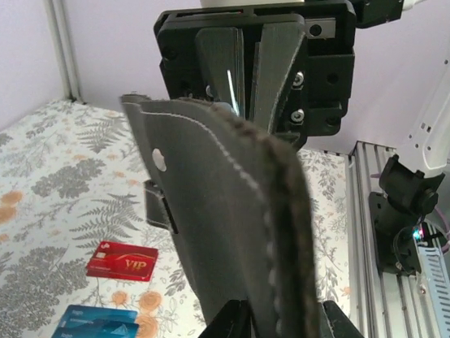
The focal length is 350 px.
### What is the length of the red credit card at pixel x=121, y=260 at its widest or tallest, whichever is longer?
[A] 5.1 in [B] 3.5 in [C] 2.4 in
B

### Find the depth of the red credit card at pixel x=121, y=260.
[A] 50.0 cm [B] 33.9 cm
A

